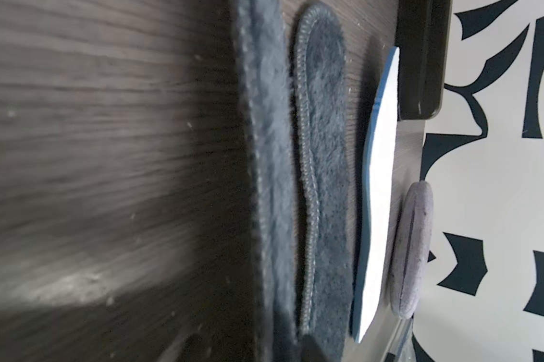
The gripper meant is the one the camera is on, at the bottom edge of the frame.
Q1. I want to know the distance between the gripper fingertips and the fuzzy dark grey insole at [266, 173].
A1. 0.05 metres

